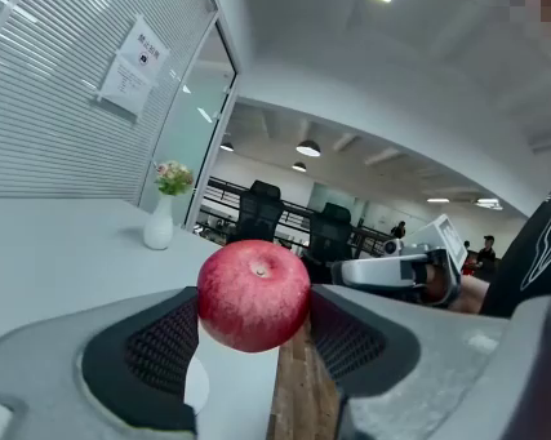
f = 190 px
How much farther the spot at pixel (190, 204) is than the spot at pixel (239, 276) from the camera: seven feet.
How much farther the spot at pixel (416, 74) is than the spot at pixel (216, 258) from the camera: six feet.
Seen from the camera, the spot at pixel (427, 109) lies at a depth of seven feet.
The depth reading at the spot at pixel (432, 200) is fifteen feet.
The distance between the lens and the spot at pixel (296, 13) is six feet.
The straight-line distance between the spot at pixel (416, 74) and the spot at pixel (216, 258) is twelve feet.
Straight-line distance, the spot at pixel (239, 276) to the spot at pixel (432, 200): twenty feet.
